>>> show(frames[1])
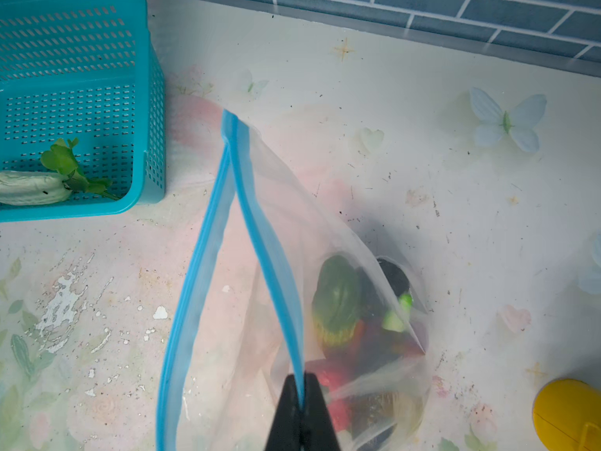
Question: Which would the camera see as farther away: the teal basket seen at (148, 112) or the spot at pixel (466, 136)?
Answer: the spot at pixel (466, 136)

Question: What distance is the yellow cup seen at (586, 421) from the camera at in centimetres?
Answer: 26.8 cm

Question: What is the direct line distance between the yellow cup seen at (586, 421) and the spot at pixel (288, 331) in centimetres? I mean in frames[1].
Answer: 39.0 cm

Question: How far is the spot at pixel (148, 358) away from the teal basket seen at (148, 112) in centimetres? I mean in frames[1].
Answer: 30.5 cm

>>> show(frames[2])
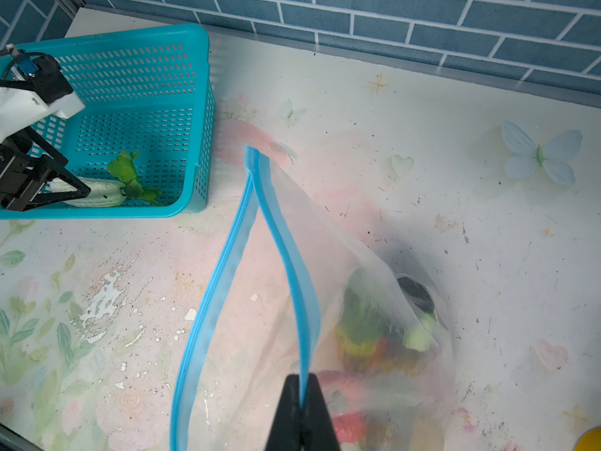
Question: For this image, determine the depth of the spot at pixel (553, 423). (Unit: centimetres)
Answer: 31.2 cm

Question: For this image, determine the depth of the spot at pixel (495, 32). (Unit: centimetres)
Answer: 38.6 cm

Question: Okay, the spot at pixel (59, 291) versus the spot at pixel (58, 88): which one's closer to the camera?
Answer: the spot at pixel (58, 88)

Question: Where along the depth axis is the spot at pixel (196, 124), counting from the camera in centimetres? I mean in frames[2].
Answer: 34.8 cm

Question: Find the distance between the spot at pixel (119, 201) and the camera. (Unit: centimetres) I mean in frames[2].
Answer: 42.3 cm

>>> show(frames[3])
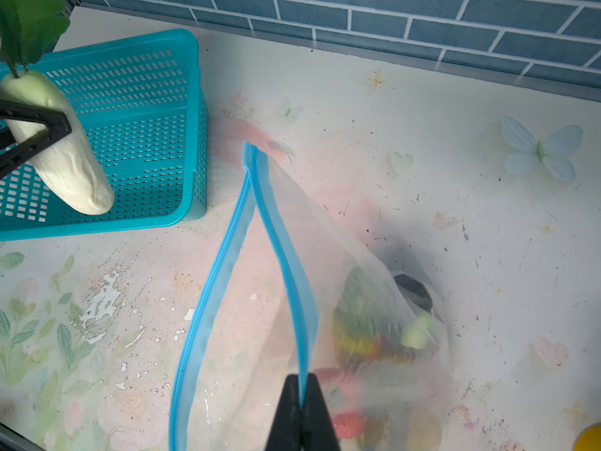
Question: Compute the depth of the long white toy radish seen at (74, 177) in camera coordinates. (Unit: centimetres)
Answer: 25.8 cm

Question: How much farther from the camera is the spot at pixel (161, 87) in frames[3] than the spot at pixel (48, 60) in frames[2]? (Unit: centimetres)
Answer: 16.4 cm

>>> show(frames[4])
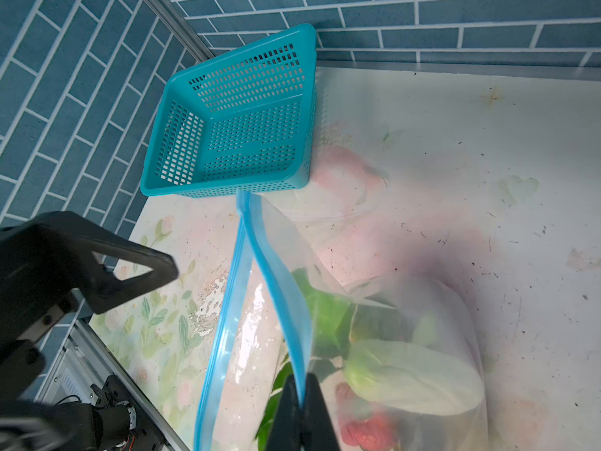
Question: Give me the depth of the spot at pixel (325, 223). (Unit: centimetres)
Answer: 44.8 cm

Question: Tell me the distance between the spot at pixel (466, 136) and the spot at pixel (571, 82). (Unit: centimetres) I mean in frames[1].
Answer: 16.5 cm

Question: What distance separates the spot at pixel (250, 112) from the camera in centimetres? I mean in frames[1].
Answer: 41.0 cm

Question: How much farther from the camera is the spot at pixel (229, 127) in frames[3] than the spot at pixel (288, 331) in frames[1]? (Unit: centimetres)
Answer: 38.3 cm

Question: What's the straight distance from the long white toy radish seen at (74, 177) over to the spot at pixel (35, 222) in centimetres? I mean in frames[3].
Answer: 28.9 cm

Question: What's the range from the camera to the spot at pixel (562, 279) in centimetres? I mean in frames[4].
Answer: 30.5 cm

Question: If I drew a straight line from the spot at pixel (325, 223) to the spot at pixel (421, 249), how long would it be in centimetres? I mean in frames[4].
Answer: 15.1 cm

